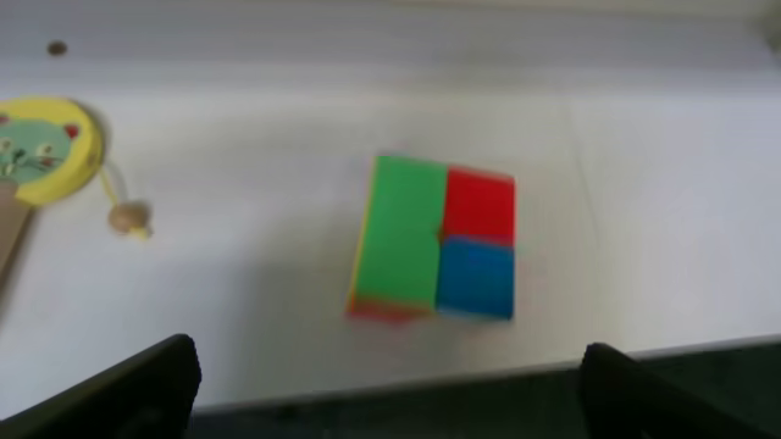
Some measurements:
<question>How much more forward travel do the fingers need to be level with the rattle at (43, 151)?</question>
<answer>Approximately 7.6 cm.</answer>
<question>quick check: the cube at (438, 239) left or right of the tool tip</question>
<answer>That's right.</answer>
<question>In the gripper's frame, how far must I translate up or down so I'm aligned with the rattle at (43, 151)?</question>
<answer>You'd move 2.4 cm up.</answer>
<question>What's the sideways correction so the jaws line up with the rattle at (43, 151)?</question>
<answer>13.9 cm left, approximately.</answer>
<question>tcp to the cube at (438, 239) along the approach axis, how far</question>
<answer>About 3.5 cm along the axis.</answer>
